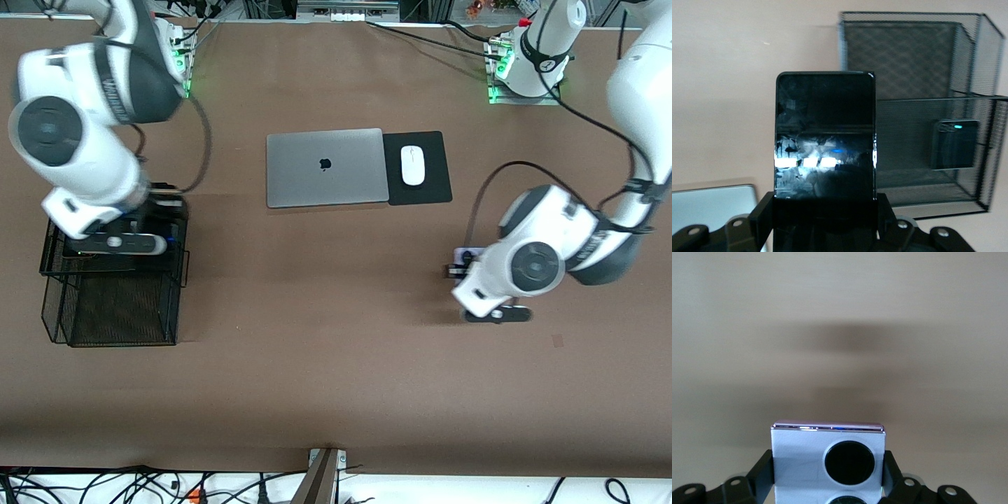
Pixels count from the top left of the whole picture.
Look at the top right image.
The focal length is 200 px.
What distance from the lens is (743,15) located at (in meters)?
0.37

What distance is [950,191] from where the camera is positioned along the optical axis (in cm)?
40.2

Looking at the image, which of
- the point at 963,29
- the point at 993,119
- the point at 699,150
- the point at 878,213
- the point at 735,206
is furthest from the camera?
the point at 735,206

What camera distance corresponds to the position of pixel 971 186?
1.234 feet

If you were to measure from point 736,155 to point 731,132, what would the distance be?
0.05 metres

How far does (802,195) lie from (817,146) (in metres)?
0.04

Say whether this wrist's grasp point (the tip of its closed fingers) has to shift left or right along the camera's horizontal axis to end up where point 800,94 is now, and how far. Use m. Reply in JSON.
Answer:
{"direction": "left", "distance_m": 0.018}

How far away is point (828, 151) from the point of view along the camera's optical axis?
0.467 feet

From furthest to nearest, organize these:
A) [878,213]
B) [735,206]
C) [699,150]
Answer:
[735,206] > [699,150] > [878,213]

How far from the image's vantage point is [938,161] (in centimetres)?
32.3

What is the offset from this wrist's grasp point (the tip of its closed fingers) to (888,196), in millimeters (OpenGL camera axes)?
(99, -73, -221)

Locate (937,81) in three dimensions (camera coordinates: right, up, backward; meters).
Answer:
(0.206, 0.098, -0.433)

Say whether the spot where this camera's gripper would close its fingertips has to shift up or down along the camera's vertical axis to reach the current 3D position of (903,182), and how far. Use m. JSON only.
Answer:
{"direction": "down", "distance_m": 0.061}

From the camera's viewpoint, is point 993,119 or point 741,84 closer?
point 993,119

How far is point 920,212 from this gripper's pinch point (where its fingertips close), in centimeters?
24.5

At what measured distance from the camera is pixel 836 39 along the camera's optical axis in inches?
15.49

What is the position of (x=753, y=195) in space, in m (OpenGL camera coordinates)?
(-0.198, -0.155, -0.455)

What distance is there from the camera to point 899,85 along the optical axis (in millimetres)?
427

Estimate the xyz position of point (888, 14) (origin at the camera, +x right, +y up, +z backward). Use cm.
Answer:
(9.2, 21.6, -39.0)

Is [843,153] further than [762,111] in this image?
No

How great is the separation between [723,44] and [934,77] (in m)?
0.42

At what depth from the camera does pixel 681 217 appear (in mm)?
454

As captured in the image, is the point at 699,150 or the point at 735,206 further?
the point at 735,206

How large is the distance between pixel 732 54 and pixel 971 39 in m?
0.45

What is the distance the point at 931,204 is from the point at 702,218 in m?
0.49

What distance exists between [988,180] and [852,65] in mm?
319

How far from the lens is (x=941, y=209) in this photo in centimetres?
34.5
